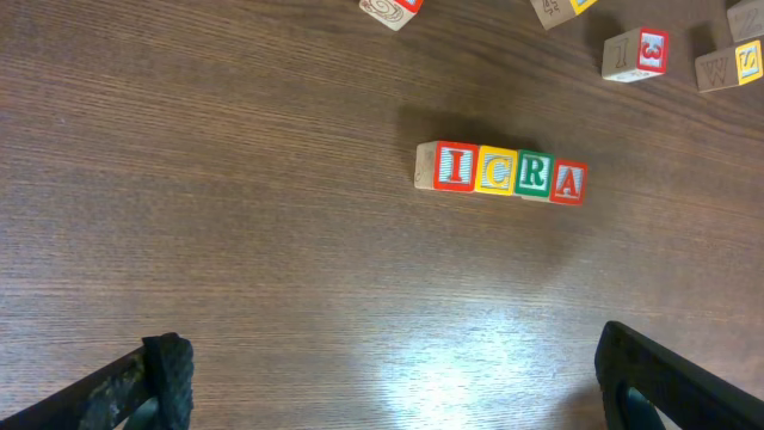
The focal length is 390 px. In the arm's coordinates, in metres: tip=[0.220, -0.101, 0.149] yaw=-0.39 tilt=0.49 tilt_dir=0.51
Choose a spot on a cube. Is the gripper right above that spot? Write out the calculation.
Cube: at (728, 69)
Spot straight below the gripper: (301, 248)
Offset right in the picture ~ 0.351 m
Offset up in the picture ~ 0.142 m
Picture right, in the arm's axes = (cos(yaw), sin(yaw)) = (cos(-0.39), sin(-0.39)) = (0.925, -0.380)
Picture up, in the arm's axes = (-sin(yaw), cos(yaw)) = (0.380, 0.925)
Move = offset right * picture right + offset up * picture up = 0.351 * (0.925, -0.380) + 0.142 * (0.380, 0.925) = (0.379, -0.002) m
Target = tip + move = (0.220, -0.101) + (0.379, -0.002) = (0.599, -0.103) m
Length of the move = sqrt(0.379**2 + (-0.002)**2) = 0.379 m
Lined up (within 0.02 m)? 0.379 >= 0.02, so no
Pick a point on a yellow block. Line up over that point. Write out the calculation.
Yellow block: at (497, 160)
Spot straight below the gripper: (301, 248)
Offset right in the picture ~ 0.121 m
Offset up in the picture ~ 0.057 m
Picture right, in the arm's axes = (cos(yaw), sin(yaw)) = (cos(-0.39), sin(-0.39)) = (0.925, -0.380)
Picture up, in the arm's axes = (-sin(yaw), cos(yaw)) = (0.380, 0.925)
Move = offset right * picture right + offset up * picture up = 0.121 * (0.925, -0.380) + 0.057 * (0.380, 0.925) = (0.134, 0.007) m
Target = tip + move = (0.220, -0.101) + (0.134, 0.007) = (0.354, -0.094) m
Length of the move = sqrt(0.134**2 + 0.007**2) = 0.134 m
Lined up before the move (within 0.02 m)? 0.134 >= 0.02, so no
